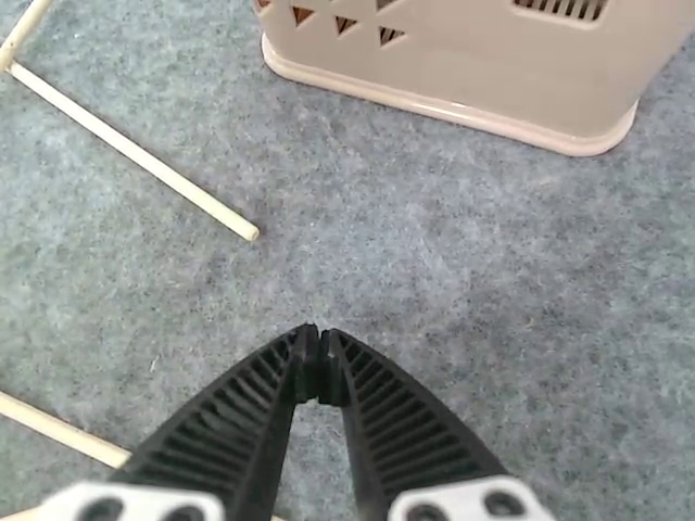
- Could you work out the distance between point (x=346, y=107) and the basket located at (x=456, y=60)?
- 0.05 meters
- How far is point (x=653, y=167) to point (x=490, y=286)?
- 0.07 meters
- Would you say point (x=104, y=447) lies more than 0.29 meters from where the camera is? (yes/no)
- no
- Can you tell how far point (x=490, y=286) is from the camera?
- 0.16 meters
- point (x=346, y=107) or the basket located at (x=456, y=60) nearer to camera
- the basket located at (x=456, y=60)
